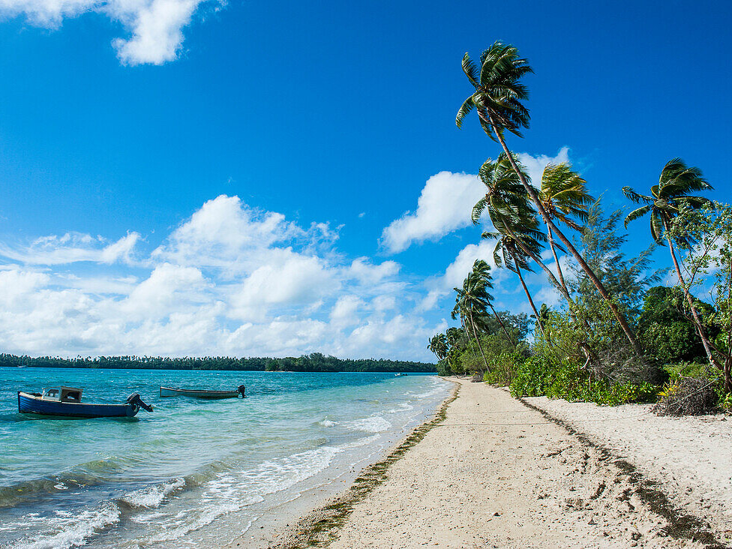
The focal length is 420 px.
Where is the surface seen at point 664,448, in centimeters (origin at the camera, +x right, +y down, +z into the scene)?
(553, 323, 793)

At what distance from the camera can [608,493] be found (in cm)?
606

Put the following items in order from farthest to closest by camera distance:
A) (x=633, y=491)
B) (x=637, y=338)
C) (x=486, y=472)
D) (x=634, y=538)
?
(x=637, y=338), (x=486, y=472), (x=633, y=491), (x=634, y=538)

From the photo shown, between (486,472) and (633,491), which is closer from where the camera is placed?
(633,491)

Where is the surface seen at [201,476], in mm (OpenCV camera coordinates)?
(-3664, 4491, 9086)

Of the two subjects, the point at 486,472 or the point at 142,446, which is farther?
the point at 142,446

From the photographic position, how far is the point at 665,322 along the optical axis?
29.6 m

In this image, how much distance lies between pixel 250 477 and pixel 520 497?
5.82 m

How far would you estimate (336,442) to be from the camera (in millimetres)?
12956

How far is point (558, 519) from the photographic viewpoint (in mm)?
5323

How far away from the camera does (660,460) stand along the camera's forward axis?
283 inches

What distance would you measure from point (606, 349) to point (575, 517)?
12797mm

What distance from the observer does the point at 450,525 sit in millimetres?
5363

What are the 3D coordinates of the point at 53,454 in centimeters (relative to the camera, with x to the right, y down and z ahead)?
(-889, 513, 1148)

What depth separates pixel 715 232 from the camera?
33.1 ft

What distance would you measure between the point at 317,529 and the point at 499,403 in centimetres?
1667

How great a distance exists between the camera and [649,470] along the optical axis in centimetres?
680

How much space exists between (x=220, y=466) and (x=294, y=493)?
3355 millimetres

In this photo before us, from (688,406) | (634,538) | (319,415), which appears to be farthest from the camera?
(319,415)

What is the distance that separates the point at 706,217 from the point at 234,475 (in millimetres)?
12685

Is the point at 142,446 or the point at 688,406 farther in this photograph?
the point at 142,446

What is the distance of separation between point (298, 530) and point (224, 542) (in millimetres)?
996

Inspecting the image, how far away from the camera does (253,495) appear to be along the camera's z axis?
7728mm
